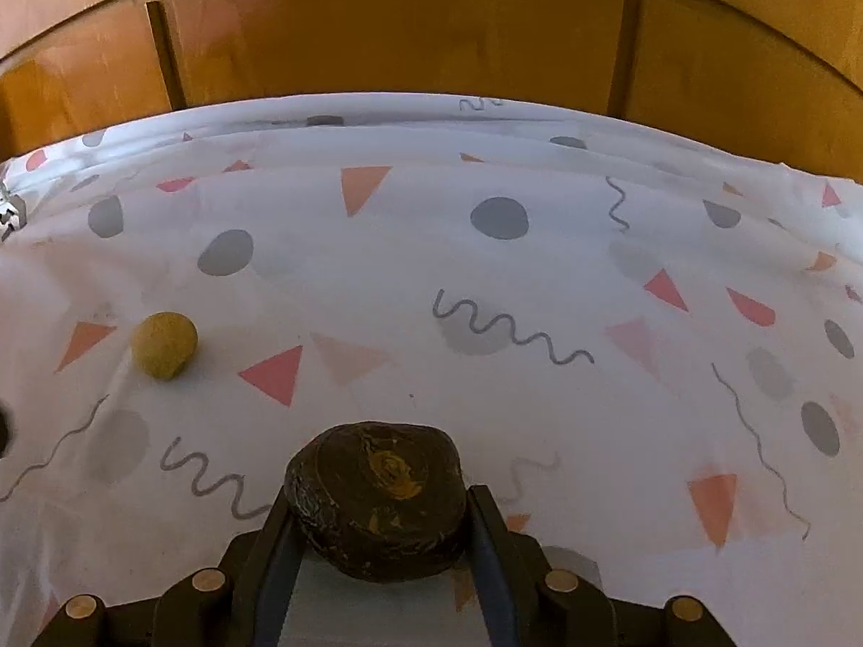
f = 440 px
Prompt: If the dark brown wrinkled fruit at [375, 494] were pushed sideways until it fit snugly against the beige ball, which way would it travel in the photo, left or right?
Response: Left.

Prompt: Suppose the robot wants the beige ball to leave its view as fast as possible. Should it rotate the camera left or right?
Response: Right.

